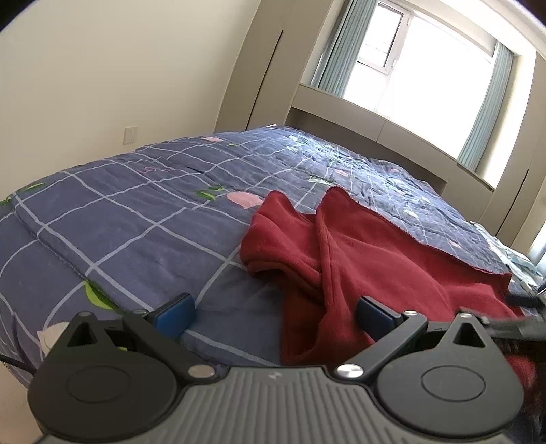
Seen from the camera, of the socket at <131, 135> and the bed at <112, 235> the further one is the socket.
Going straight from the bed at <112, 235> to the spot at <257, 123> covers 190 cm.
The depth of the spot at <251, 63> minus the depth of the spot at <368, 165> comes out to 54 cm.
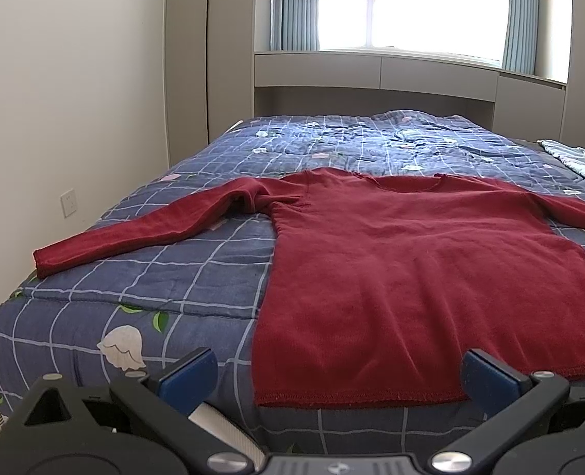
Seen from the camera, of the spot at <64, 56> and the quilt at <191, 273> the further one is the spot at <64, 56>.
Going straight from the spot at <259, 197> to the sweater at <418, 273> covers 28 cm.
The depth of the spot at <259, 197> minus the depth of the sweater at <418, 273> comes out to 20 cm.
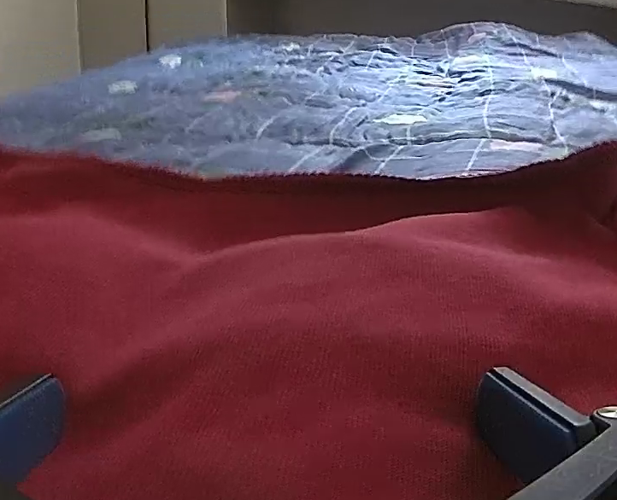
Seen from the camera, of the spot at <85, 81> and the spot at <512, 153> the further one is the spot at <85, 81>.
Going straight from the spot at <564, 250> to the spot at <512, 153> covers 21 cm.
The depth of the spot at <271, 14> minus the depth of the spot at <400, 43> comes out to 88 cm.
